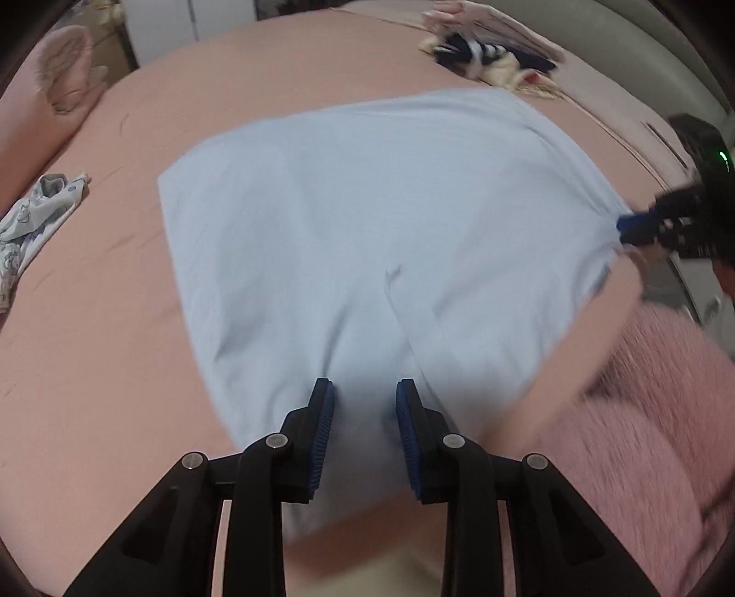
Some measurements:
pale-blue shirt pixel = [368, 230]
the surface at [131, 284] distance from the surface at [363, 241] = 16 cm
